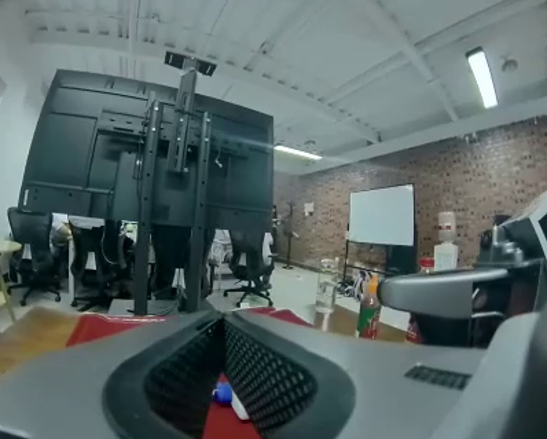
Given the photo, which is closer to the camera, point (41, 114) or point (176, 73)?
point (41, 114)

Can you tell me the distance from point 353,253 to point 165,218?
13.629 feet

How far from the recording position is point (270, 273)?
2944 millimetres

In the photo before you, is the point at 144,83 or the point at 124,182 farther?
the point at 144,83

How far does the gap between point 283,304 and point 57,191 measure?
282.6 cm

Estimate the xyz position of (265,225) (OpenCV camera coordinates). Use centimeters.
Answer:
(-3.9, 3.0, 112.7)

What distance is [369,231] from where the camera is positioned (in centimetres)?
385.2

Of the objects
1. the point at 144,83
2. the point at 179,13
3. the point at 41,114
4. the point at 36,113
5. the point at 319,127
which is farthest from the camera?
the point at 319,127

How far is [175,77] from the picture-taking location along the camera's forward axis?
7.676 ft

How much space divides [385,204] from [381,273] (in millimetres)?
1214

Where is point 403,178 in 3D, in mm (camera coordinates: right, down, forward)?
(2586, -764, 3960)

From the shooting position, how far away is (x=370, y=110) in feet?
11.39

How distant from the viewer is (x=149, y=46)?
5.395 ft

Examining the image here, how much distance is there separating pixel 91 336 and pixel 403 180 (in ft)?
15.76

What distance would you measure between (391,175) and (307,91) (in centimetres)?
245.9

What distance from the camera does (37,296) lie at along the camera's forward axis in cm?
140.7

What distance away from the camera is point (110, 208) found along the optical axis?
2.226 feet

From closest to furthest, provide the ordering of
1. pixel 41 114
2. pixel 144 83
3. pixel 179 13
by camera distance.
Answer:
pixel 41 114 < pixel 144 83 < pixel 179 13

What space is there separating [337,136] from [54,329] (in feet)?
16.85

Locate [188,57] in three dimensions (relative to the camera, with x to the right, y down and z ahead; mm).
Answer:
(-382, -815, 811)

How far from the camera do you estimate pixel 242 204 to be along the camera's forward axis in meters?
1.06

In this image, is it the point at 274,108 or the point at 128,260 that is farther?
the point at 274,108

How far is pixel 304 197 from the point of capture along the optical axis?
604.9 centimetres
